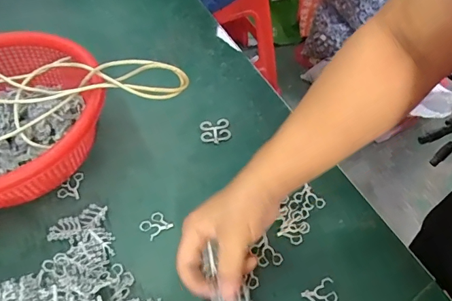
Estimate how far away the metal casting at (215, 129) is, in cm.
51.0
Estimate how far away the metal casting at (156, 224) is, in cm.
42.8
